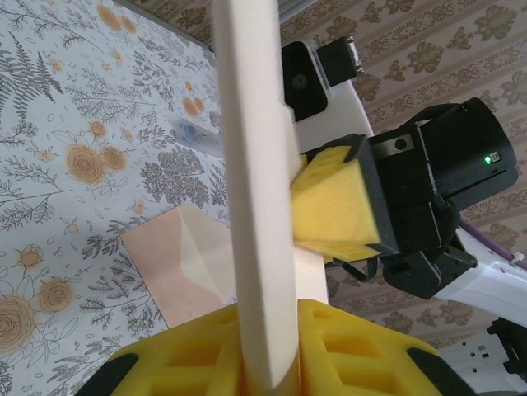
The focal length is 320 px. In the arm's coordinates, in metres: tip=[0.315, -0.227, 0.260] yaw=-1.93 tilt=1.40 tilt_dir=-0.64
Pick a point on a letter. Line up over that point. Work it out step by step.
Letter: at (256, 207)
Going straight down, the gripper lands: left of the image
Offset right in the image ≈ -0.043 m, after correcting for the viewing angle (in raw pixels, the point is right of the landing spot)
Offset up in the image ≈ -0.002 m
Image right, in the arm's axes = (cos(yaw), sin(yaw)) = (cos(-1.93), sin(-1.93)) = (-0.352, -0.936)
Image up, in the arm's axes = (-sin(yaw), cos(yaw)) = (0.936, -0.352)
Move = offset right × image right + offset up × image up = -0.043 × (-0.352, -0.936) + (-0.002) × (0.936, -0.352) = (0.013, 0.041) m
New position = tip + move = (0.315, -0.227) + (0.013, 0.041) = (0.328, -0.186) m
Distance to move = √(0.013² + 0.041²) = 0.043 m
Lined up before moving (within 0.02 m)? 0.043 ≥ 0.02, so no
